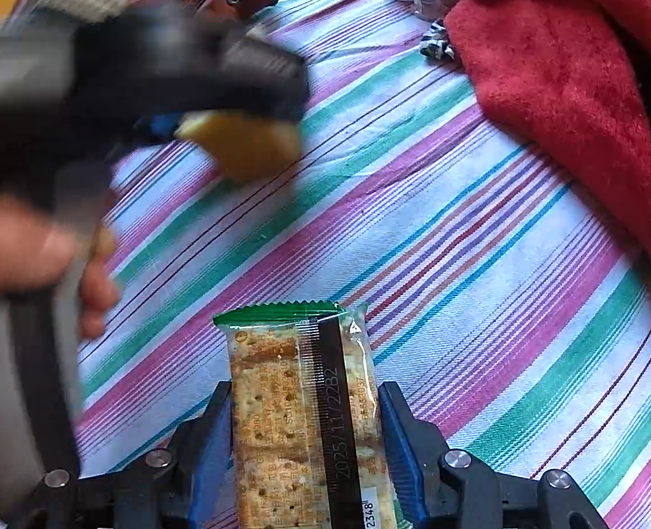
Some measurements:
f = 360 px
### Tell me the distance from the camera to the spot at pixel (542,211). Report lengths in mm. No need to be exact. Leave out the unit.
146

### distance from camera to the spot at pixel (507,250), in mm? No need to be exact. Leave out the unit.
143

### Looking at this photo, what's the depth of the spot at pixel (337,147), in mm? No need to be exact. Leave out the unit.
184

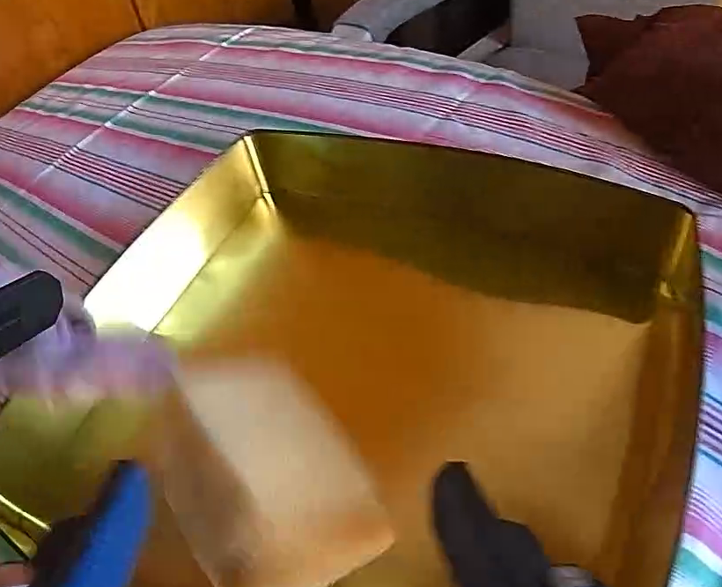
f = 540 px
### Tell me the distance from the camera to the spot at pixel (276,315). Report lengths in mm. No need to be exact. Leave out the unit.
294

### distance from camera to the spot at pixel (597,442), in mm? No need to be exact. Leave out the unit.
222

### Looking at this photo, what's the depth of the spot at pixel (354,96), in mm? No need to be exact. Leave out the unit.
447

